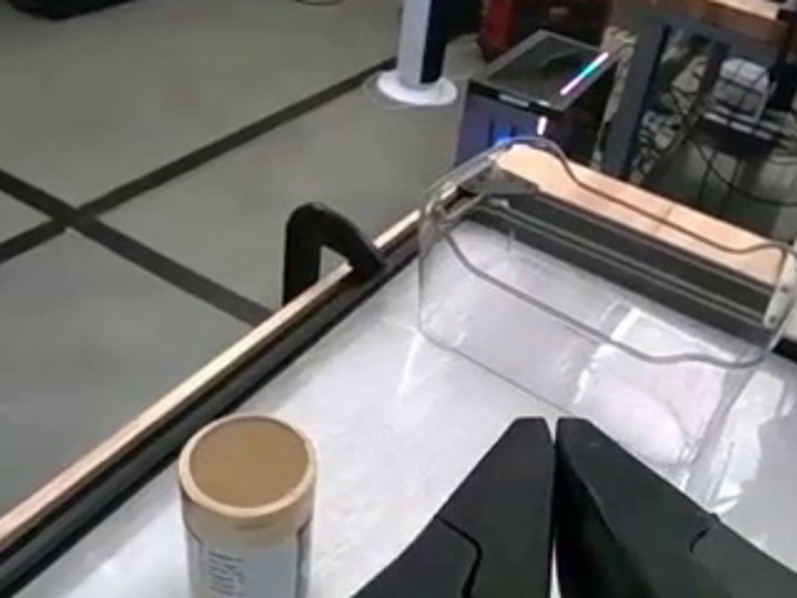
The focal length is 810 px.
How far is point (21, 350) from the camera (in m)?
1.739
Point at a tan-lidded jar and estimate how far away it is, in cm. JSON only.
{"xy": [247, 462], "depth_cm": 36.8}
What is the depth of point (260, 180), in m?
2.426
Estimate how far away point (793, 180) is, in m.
2.703
